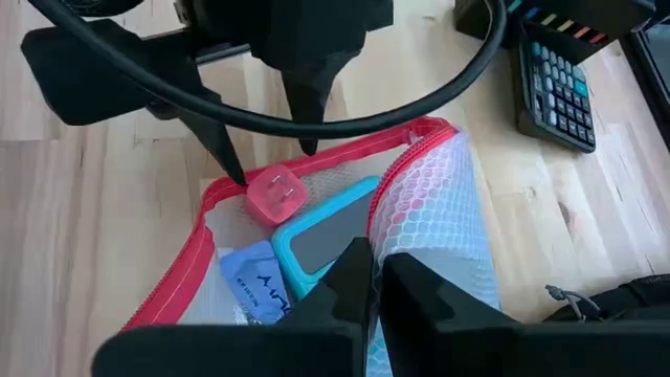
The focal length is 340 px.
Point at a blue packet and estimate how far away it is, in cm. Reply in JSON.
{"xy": [249, 266], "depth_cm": 21.8}
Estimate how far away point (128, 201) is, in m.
0.24
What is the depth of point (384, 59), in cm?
34.5
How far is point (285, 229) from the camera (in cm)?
24.1
